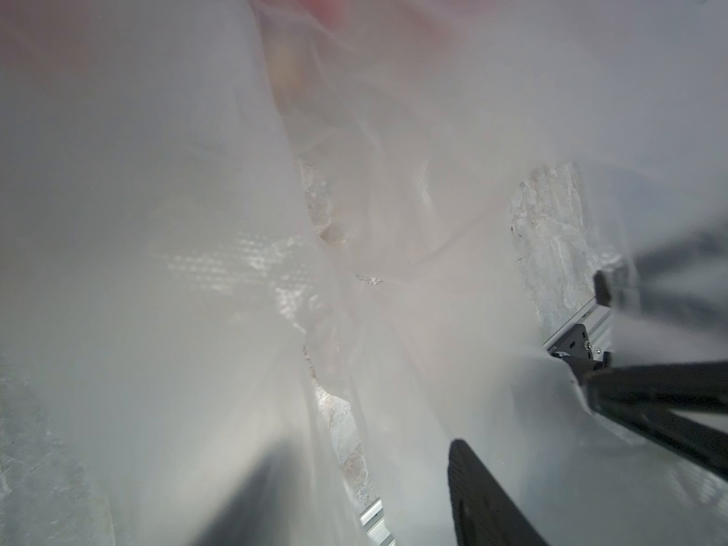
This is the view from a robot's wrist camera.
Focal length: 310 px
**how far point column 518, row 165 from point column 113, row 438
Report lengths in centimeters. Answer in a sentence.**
The estimated distance from point column 113, row 438 to point column 518, row 165 is 50.5 centimeters.

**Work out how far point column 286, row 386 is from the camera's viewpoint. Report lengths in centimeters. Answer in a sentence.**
The range from the camera to point column 286, row 386 is 27.4 centimeters.

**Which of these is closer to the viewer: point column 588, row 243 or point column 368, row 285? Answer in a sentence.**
Between point column 588, row 243 and point column 368, row 285, the one that comes first in depth is point column 368, row 285.

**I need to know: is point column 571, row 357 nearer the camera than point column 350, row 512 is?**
Nope.

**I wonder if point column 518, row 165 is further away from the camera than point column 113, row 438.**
Yep.

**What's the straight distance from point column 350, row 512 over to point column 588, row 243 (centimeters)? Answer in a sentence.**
The actual distance between point column 350, row 512 and point column 588, row 243 is close to 50.5 centimeters.

